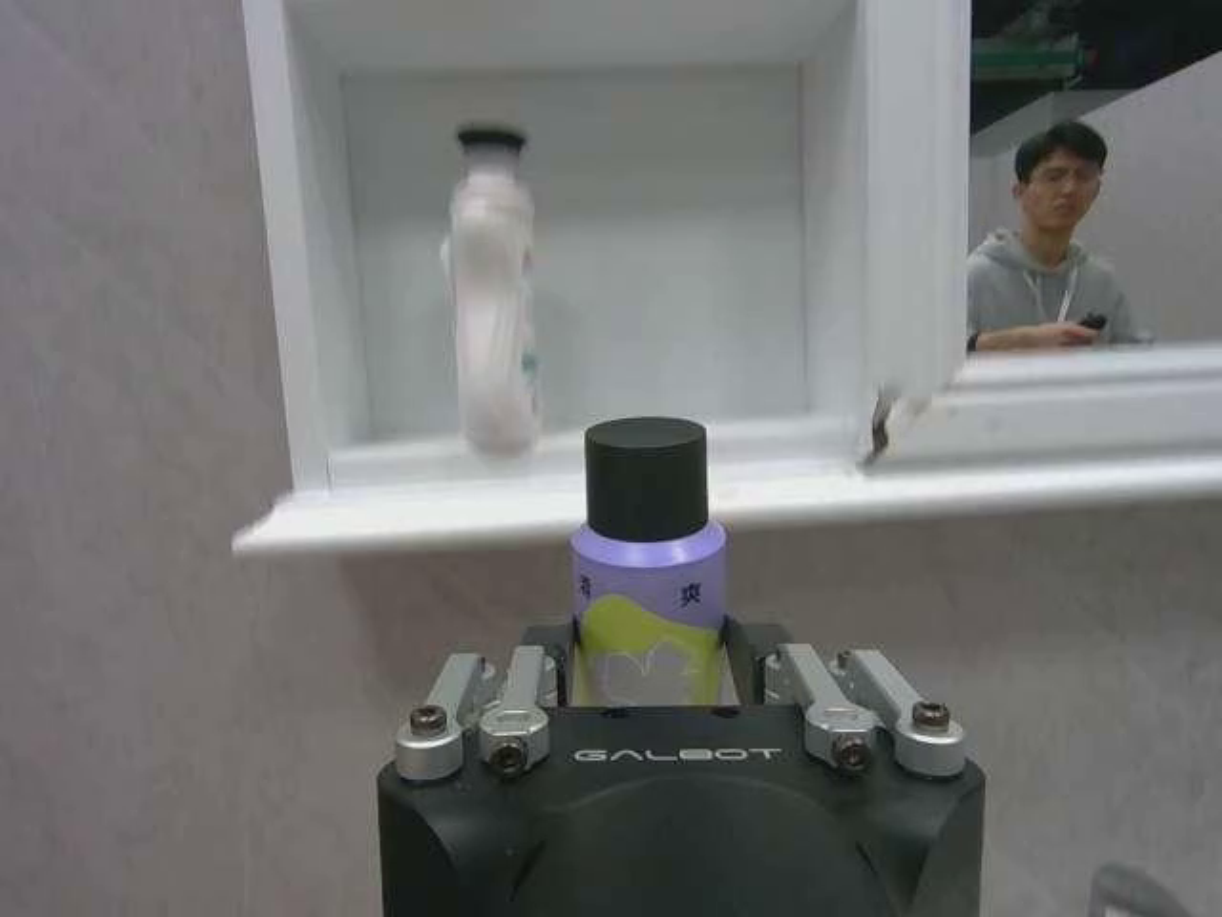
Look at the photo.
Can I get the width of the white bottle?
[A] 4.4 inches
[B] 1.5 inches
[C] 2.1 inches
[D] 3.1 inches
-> B
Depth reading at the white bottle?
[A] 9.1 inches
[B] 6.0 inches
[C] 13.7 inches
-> C
